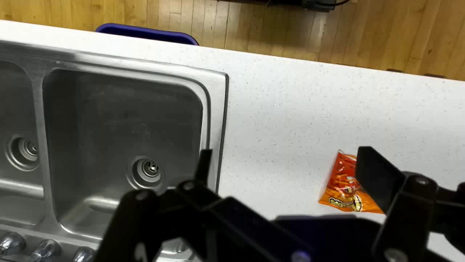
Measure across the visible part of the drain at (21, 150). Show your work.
Actual span ≈ 10.0 cm
Endpoints: (21, 137), (21, 170)
Apparent span = 170 - 137 = 33 px
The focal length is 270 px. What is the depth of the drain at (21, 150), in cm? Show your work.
Distance = focal length · actual span / apparent span = 270 · 10.0 / 33 = 81.8 cm
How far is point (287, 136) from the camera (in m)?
0.53
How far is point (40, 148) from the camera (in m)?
0.62
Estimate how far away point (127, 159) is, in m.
0.75
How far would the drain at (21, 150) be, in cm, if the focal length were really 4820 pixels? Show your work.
Distance = focal length · actual span / apparent span = 4820 · 10.0 / 33 = 1460.6 cm
